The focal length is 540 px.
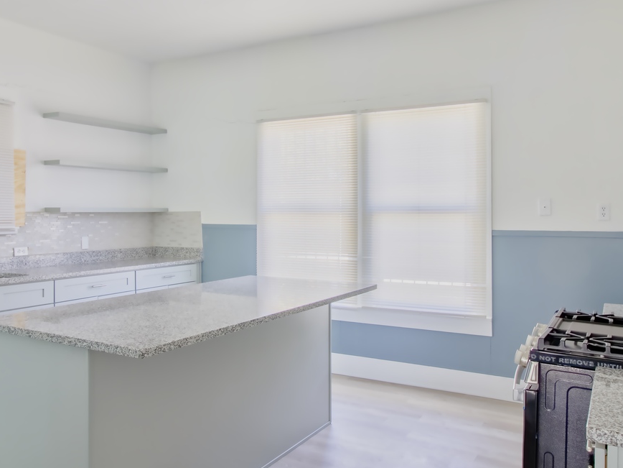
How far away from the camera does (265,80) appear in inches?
183

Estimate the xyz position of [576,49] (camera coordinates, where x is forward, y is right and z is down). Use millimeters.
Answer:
(3488, 1701, -1181)

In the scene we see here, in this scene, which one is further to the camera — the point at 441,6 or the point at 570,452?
the point at 441,6

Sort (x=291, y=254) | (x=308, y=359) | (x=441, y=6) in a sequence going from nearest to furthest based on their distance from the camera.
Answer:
1. (x=308, y=359)
2. (x=441, y=6)
3. (x=291, y=254)

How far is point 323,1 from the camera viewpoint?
144 inches

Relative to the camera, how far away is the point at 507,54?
370 cm

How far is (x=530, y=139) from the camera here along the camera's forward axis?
12.0 ft

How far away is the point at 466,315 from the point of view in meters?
3.84

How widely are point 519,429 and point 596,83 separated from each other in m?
2.20

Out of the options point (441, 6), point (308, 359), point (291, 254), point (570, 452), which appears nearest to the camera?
point (570, 452)

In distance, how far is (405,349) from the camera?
161 inches

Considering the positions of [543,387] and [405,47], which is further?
[405,47]

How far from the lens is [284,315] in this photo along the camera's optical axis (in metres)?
2.35

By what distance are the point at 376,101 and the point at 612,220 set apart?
1818mm

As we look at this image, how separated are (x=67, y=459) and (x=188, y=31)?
342cm

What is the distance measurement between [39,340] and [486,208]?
9.59ft

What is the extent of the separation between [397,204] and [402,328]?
0.93m

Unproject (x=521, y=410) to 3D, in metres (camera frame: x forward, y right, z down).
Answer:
(3.64, 1.39, 1.16)

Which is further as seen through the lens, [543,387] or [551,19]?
[551,19]

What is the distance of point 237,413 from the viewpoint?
2.57 m

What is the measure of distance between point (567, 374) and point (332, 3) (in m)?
2.96

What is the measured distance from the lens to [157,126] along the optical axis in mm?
5218

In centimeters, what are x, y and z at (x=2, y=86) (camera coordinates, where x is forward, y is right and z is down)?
(396, -230, -110)
